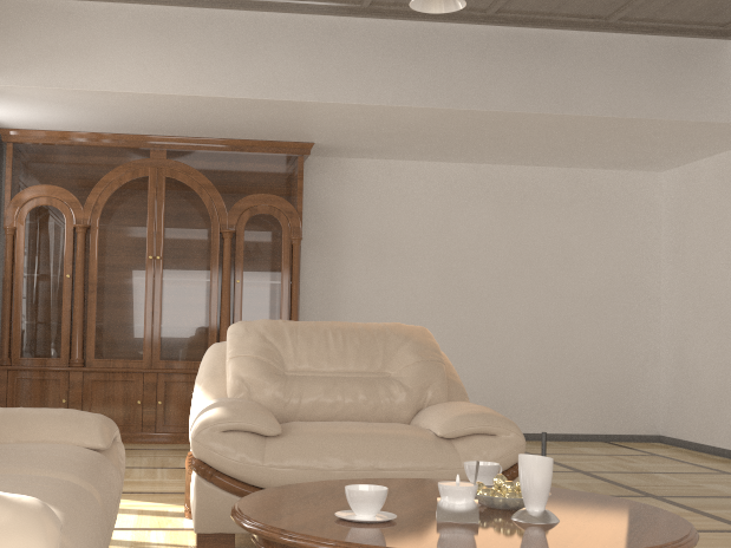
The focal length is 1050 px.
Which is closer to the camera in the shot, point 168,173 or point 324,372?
point 324,372

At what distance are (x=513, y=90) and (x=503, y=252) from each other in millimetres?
2263

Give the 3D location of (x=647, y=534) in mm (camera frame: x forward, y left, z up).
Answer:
(2451, -647, -599)

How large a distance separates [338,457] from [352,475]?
9cm

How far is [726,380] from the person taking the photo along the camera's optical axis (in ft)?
26.3

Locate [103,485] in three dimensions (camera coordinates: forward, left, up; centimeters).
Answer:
(275, 70, -57)

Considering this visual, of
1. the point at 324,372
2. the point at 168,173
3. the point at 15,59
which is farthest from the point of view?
the point at 168,173

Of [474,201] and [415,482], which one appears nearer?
[415,482]

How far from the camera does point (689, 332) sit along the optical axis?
8.61 metres

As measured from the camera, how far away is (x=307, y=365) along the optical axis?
457cm

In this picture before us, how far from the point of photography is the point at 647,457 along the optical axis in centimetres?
778

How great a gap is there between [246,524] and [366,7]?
4.69 metres

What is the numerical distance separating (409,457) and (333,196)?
15.9 feet

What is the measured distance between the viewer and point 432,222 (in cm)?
877

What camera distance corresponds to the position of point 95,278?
25.2 feet

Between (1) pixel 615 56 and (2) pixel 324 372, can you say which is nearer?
(2) pixel 324 372

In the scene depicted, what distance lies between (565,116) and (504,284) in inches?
86.8

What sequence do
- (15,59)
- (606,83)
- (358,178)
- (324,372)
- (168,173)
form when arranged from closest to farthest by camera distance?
1. (324,372)
2. (15,59)
3. (606,83)
4. (168,173)
5. (358,178)

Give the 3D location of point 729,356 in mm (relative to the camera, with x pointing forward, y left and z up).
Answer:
(8002, -2704, -613)

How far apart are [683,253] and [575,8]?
2886mm

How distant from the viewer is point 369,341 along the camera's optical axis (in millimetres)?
4678

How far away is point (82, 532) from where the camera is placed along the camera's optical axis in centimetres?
211

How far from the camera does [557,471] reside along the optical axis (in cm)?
676
